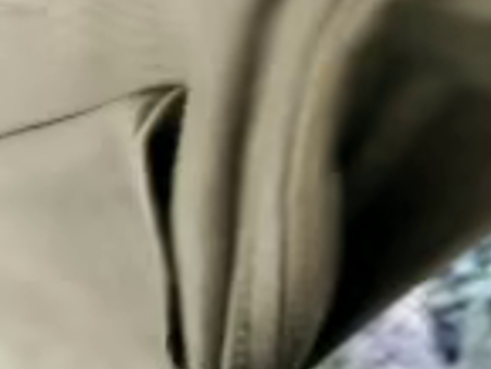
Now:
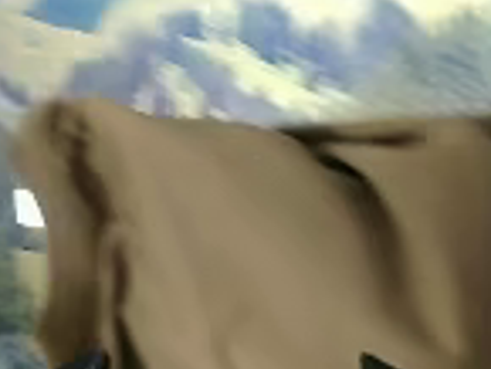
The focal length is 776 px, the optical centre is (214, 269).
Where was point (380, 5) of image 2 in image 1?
out of view
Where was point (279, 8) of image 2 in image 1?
out of view
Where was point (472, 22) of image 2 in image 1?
out of view
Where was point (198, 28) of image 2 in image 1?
out of view
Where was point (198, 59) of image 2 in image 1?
out of view
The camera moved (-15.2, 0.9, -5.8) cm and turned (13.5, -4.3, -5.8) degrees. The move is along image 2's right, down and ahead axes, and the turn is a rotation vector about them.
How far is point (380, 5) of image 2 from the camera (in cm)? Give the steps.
Same point in image 1: out of view, so can't triangulate
Estimated depth ≈ 32.1 cm
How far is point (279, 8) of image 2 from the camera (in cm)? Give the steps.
Same point in image 1: out of view, so can't triangulate
Estimated depth ≈ 36.4 cm
